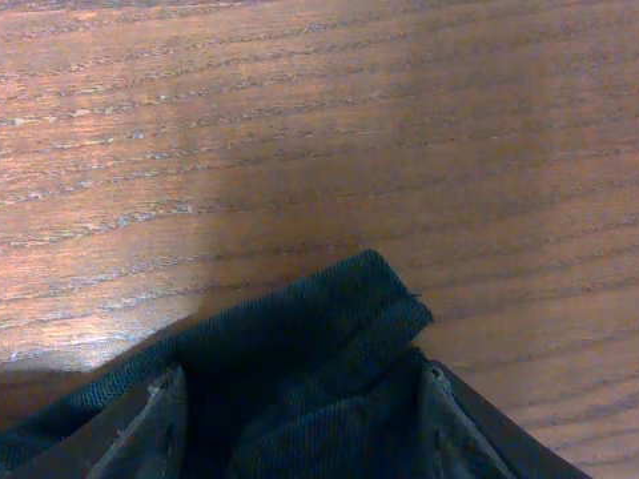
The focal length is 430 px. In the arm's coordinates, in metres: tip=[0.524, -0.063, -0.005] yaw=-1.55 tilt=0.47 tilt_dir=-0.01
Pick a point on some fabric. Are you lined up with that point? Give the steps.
Fabric: pixel (314, 393)
Spot straight below the gripper: (300, 394)
Offset right in the picture ≈ 0.004 m
Offset up in the picture ≈ 0.001 m
Picture right, in the arm's axes = (cos(yaw), sin(yaw)) = (cos(-1.55), sin(-1.55)) = (0.021, -1.000)
Picture up, in the arm's axes = (-sin(yaw), cos(yaw)) = (1.000, 0.021)
Move = offset right * picture right + offset up * picture up = 0.004 * (0.021, -1.000) + 0.001 * (1.000, 0.021) = (0.001, -0.004) m
Goal = tip + move = (0.524, -0.063) + (0.001, -0.004) = (0.525, -0.067) m
Distance to move = sqrt(0.001^2 + (-0.004)^2) = 0.004 m
Lined up (within 0.02 m)? 0.004 < 0.02, so yes
